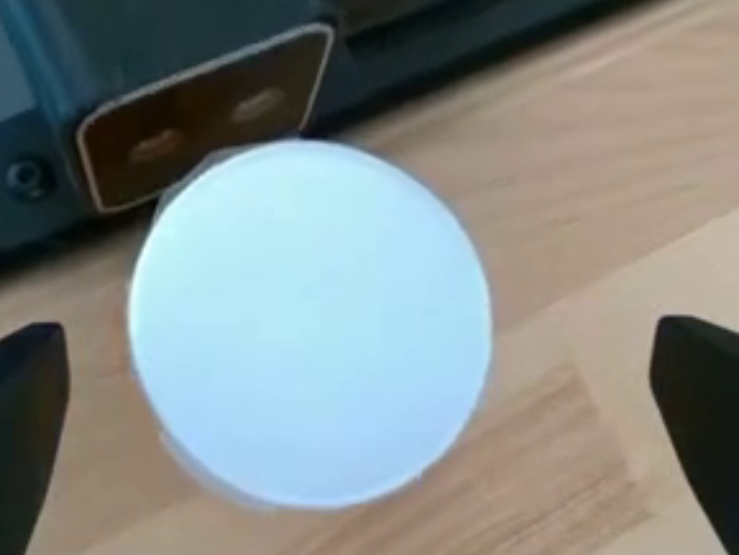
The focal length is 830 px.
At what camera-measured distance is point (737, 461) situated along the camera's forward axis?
10.0 centimetres

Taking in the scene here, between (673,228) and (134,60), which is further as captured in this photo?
(673,228)

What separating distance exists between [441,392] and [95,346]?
0.085 metres

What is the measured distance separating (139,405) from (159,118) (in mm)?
63

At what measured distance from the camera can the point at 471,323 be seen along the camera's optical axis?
109 mm

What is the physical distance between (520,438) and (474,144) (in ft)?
0.211

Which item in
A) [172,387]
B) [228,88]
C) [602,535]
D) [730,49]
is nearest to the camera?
[172,387]

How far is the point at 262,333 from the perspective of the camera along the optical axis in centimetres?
10.3

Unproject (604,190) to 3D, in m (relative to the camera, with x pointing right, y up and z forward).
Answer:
(0.053, 0.020, 0.193)

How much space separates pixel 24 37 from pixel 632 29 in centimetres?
14.6

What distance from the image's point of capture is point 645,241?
0.632ft

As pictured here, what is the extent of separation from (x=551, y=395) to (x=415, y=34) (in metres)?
0.084

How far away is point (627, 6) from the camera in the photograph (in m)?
0.205

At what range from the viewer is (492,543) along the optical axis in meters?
0.174

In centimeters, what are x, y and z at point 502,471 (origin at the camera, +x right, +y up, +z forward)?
(2.7, -3.9, 17.7)

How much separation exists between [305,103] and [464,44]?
0.056 meters

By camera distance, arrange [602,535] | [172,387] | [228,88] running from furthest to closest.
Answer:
[602,535]
[228,88]
[172,387]

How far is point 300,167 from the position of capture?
10.7 cm

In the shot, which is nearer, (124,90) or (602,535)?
(124,90)

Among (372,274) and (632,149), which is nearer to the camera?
(372,274)

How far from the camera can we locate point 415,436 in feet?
0.344

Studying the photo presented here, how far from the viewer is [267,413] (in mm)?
102

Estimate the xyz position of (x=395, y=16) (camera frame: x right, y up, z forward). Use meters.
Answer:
(0.006, 0.059, 0.185)
